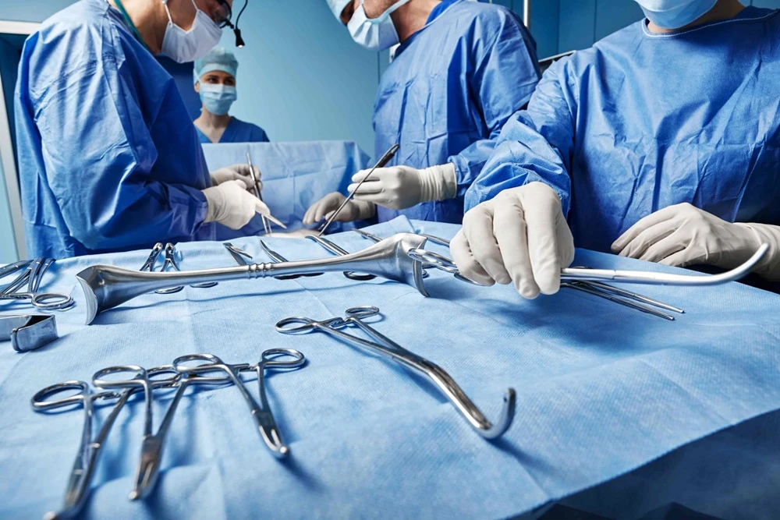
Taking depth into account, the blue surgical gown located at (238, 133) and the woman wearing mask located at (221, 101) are 0.6 feet apart.
